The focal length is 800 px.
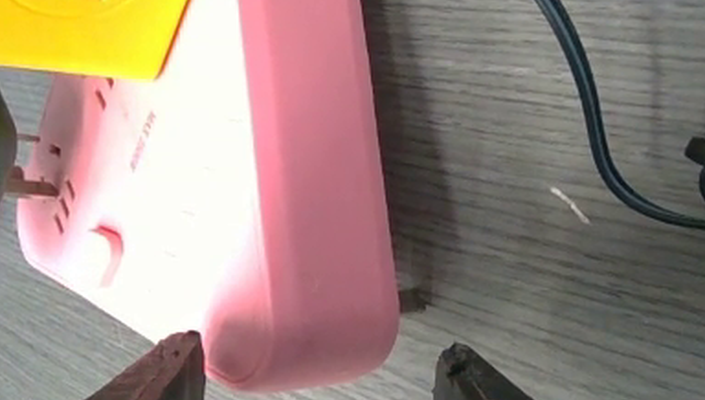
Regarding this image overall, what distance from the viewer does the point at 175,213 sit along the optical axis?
16.0 cm

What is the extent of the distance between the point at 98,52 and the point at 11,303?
7.92 inches

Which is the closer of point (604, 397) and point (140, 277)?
point (604, 397)

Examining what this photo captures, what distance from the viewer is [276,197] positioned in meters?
0.14

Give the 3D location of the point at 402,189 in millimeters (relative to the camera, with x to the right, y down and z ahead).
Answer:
(11, -2, 176)

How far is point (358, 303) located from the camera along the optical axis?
0.467ft

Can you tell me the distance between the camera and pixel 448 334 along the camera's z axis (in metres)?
0.17

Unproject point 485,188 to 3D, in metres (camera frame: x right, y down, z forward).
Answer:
(0.027, -0.002, 0.161)

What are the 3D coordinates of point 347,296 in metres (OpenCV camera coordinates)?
(-0.001, 0.017, 0.141)

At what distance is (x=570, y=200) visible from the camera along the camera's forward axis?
0.15 m

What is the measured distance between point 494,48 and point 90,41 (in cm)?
7.6

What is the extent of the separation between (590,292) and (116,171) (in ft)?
0.34

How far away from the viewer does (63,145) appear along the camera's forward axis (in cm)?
20.1

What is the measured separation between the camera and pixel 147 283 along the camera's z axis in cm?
17.0

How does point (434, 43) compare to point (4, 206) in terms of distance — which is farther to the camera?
point (4, 206)

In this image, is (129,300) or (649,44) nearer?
(649,44)

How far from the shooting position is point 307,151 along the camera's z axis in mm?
142

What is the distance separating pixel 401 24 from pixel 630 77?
0.168 ft

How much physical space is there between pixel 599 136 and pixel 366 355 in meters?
0.06

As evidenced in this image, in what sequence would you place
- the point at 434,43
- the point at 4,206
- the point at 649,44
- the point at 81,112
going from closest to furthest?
1. the point at 649,44
2. the point at 434,43
3. the point at 81,112
4. the point at 4,206

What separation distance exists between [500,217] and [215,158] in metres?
0.06

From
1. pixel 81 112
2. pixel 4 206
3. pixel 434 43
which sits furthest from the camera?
pixel 4 206

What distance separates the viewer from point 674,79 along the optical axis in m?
0.14
